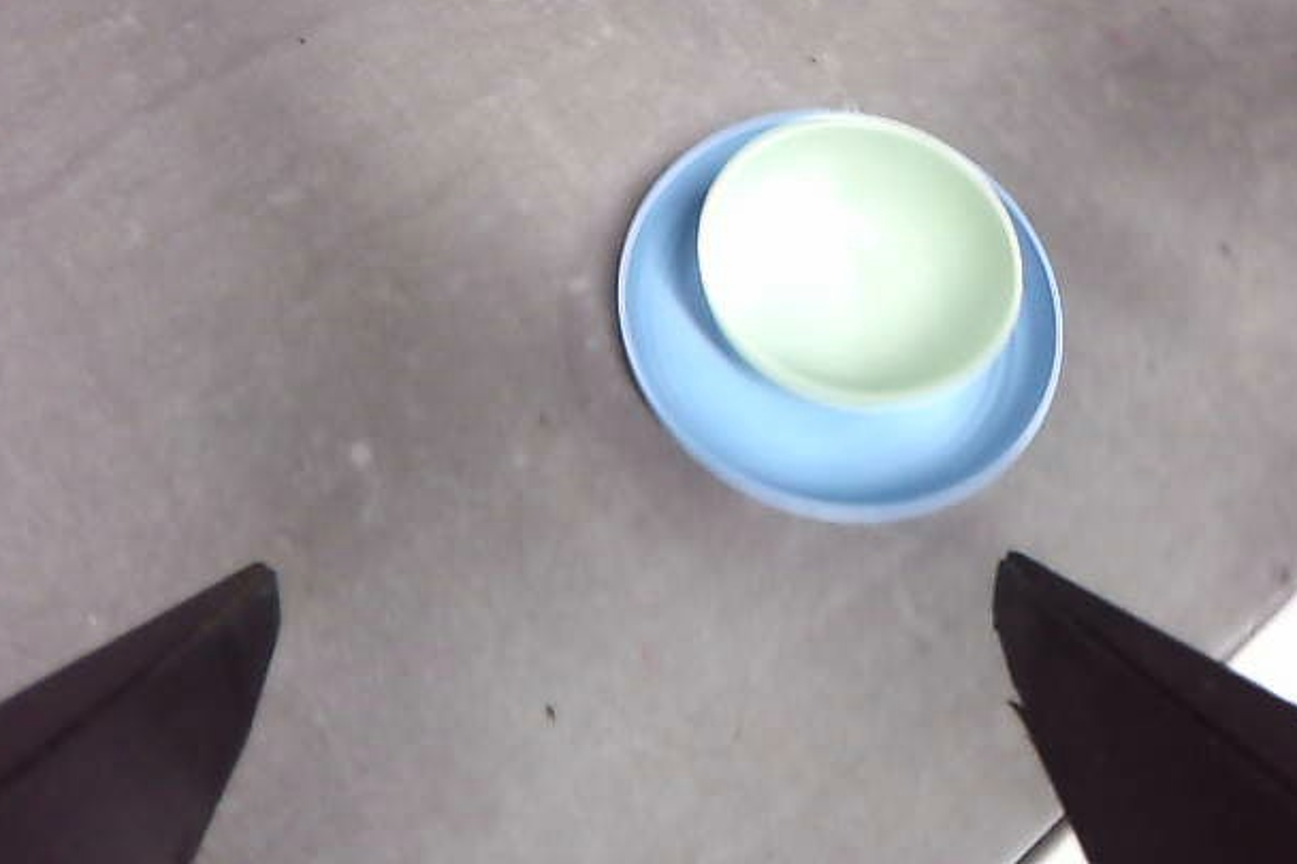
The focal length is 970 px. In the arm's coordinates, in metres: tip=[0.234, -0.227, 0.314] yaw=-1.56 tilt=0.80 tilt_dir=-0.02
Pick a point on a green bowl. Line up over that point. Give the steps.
Green bowl: at (854, 244)
Spot straight below the gripper: (625, 742)
Error right in the picture ≈ 0.109 m
Error up in the picture ≈ 0.222 m
Picture right, in the arm's axes = (cos(yaw), sin(yaw)) = (cos(-1.56), sin(-1.56)) = (0.011, -1.000)
Picture up, in the arm's axes = (-sin(yaw), cos(yaw)) = (1.000, 0.011)
Move = error right × picture right + error up × picture up = 0.109 × (0.011, -1.000) + 0.222 × (1.000, 0.011) = (0.223, -0.107) m
Target = tip + move = (0.234, -0.227) + (0.223, -0.107) = (0.457, -0.334) m
Length of the move = √(0.223² + (-0.107)²) = 0.247 m
Lined up already (within 0.02 m)? 0.247 ≥ 0.02, so no
